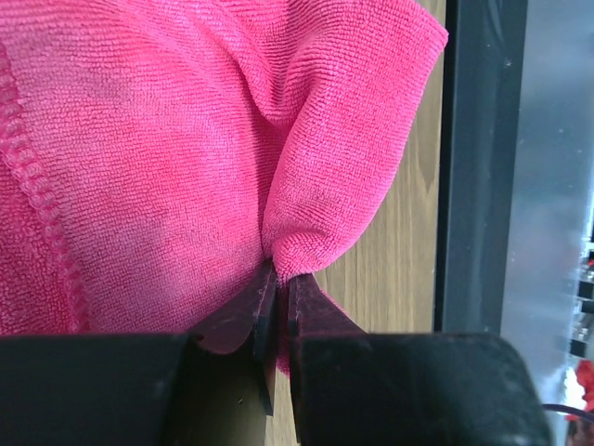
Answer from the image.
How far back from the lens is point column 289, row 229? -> 0.128 m.
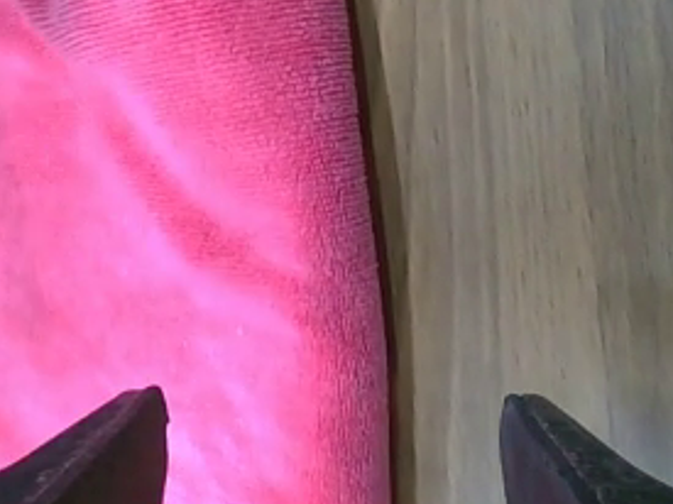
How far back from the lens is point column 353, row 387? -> 0.186 m.
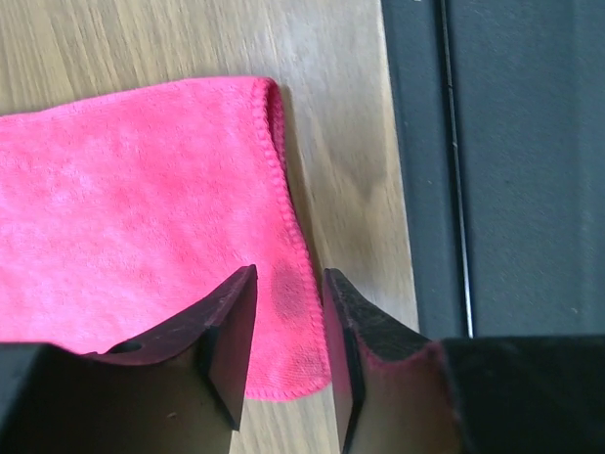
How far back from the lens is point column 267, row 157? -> 0.158 m.
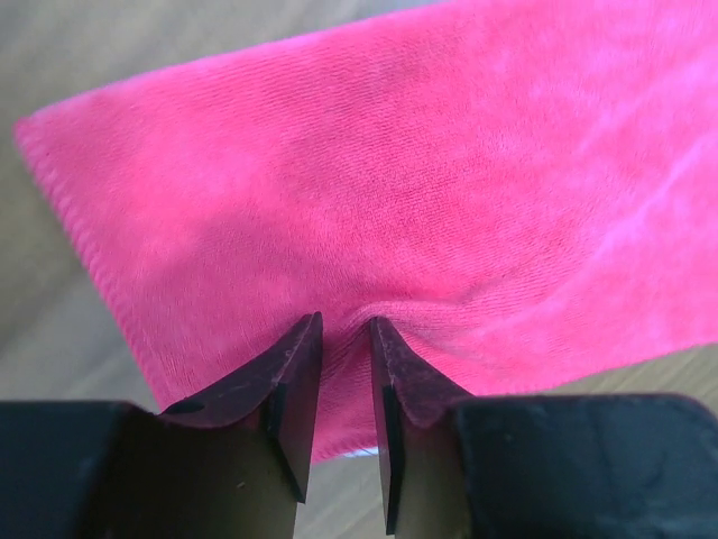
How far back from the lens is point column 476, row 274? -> 0.160 m.
